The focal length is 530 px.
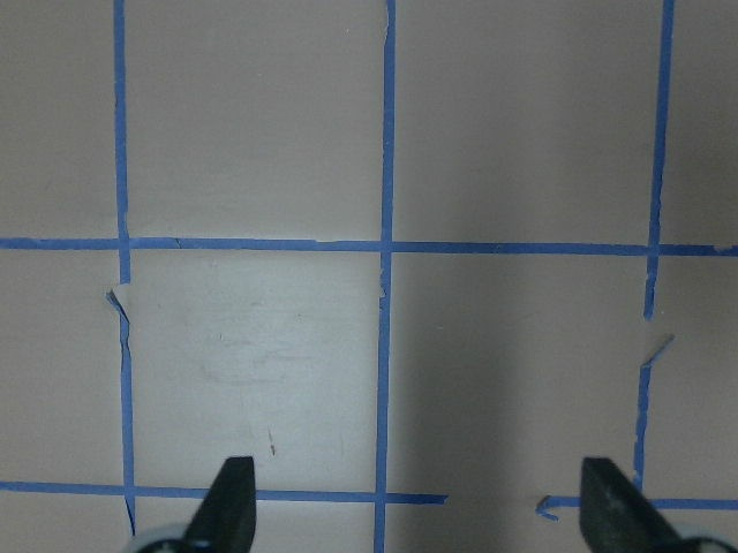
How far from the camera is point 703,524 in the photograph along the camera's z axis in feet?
1.659

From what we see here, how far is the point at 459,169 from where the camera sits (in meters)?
0.477

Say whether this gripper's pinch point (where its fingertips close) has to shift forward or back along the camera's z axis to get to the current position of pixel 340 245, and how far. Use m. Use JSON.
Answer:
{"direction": "forward", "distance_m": 0.325}

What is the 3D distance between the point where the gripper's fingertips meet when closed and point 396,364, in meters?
0.336

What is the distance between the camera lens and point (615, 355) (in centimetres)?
49.1

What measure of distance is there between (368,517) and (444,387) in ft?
0.480

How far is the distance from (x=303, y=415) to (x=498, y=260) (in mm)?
230

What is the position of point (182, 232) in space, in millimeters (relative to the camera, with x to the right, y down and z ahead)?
(-172, -42, 487)

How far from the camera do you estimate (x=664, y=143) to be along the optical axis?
47.1cm

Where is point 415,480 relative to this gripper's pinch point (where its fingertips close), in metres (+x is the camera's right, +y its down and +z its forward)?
(0.029, 0.134, 0.346)

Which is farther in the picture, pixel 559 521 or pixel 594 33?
pixel 559 521

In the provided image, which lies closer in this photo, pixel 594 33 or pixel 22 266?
pixel 594 33

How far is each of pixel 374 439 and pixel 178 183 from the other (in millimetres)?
297

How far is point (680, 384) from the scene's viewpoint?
493 mm

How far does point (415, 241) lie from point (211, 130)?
0.207 meters

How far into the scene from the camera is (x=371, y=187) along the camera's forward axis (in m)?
0.479

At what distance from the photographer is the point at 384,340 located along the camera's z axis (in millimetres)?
493

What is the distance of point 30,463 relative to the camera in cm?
51.1

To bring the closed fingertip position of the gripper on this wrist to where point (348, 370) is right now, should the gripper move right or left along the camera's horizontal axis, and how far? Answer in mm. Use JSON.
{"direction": "left", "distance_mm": 34}

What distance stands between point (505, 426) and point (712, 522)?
8.65 inches

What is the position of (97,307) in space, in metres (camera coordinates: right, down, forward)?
(-0.254, 0.026, 0.495)

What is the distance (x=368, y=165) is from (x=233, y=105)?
0.131 m

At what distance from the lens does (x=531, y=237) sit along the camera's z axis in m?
0.482

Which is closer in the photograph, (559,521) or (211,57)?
(211,57)

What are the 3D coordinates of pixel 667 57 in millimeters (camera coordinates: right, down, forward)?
(257, -193, 464)
